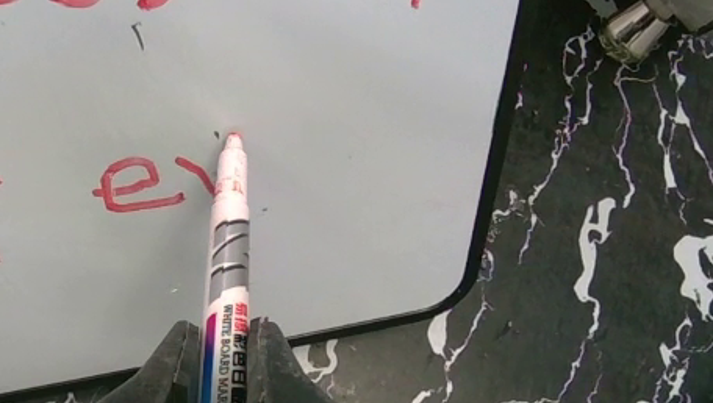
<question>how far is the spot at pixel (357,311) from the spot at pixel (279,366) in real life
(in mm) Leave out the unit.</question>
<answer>137</answer>
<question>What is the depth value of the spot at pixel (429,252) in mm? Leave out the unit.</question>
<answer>236</answer>
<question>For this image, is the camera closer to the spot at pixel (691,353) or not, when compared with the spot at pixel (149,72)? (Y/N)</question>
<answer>N</answer>
